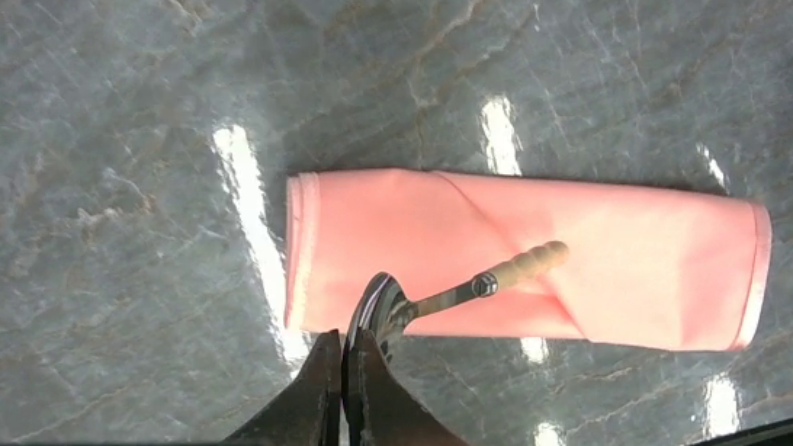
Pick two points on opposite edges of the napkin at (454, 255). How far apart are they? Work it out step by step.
Real size ~ 24.5 cm
Endpoints: (285, 247), (768, 271)
Size in pixels = sqrt((768 - 285)**2 + (271 - 247)**2) = 484 px
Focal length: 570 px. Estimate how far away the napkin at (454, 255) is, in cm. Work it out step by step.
Distance from the camera = focal length * real size / size in pixels = 570 * 24.5 / 484 = 28.9 cm
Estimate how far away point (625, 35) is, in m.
0.28
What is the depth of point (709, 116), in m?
0.29
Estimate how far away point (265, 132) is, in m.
0.28
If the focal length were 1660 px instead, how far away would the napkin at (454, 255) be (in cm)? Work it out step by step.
Distance from the camera = focal length * real size / size in pixels = 1660 * 24.5 / 484 = 84.0 cm
